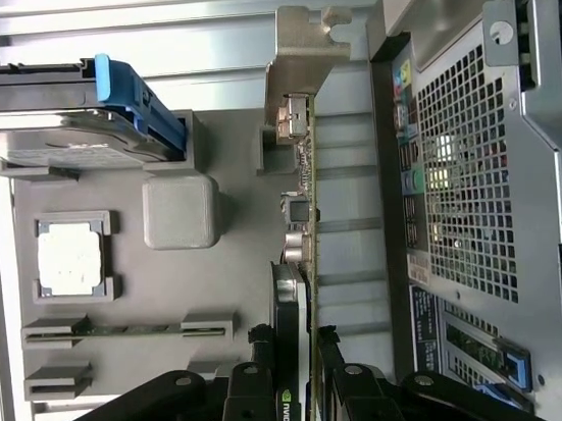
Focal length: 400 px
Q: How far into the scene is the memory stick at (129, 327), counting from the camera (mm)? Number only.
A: 285
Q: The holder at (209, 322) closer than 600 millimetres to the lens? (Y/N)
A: Y
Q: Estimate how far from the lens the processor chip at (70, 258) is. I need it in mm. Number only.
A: 275
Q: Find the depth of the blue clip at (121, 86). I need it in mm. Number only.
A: 142
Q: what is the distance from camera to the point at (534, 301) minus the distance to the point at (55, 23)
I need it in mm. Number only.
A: -147
